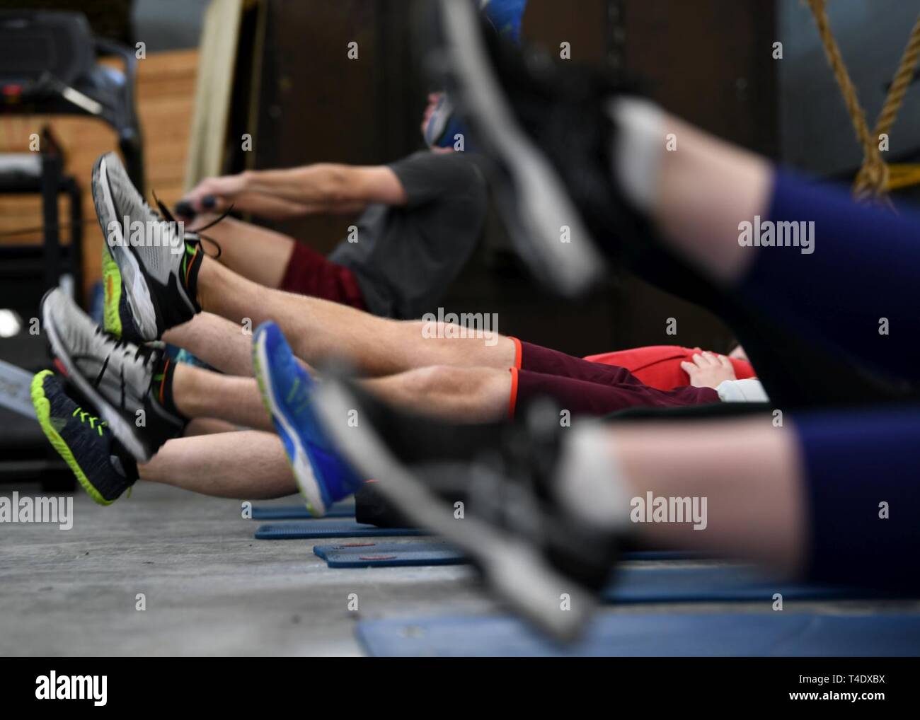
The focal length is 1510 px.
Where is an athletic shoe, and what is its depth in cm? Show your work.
Pixel: (492, 501)
Opposite edges: (324, 380), (600, 587)
Apparent size = sqrt((600 - 324)^2 + (587 - 380)^2) = 345 px
Physical size: about 30.6 cm
Distance = focal length * physical size / apparent size = 1510 * 30.6 / 345 = 133.9 cm
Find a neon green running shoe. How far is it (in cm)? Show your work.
Pixel: (82, 441)
Opposite edges: (33, 378), (122, 493)
Apparent size = sqrt((122 - 33)^2 + (493 - 378)^2) = 145 px
Physical size: about 21.9 cm
Distance = focal length * physical size / apparent size = 1510 * 21.9 / 145 = 228.1 cm
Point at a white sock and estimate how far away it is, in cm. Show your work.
Pixel: (637, 149)
Opposite edges: (634, 97), (643, 211)
Apparent size = sqrt((643 - 634)^2 + (211 - 97)^2) = 114 px
Physical size: about 10.5 cm
Distance = focal length * physical size / apparent size = 1510 * 10.5 / 114 = 139.1 cm
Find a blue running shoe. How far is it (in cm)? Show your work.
Pixel: (300, 423)
Opposite edges: (260, 325), (333, 502)
Apparent size = sqrt((333 - 260)^2 + (502 - 325)^2) = 191 px
Physical size: about 22.3 cm
Distance = focal length * physical size / apparent size = 1510 * 22.3 / 191 = 176.3 cm
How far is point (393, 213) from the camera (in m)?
3.073
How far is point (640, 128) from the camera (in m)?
1.377
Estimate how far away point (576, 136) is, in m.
1.405
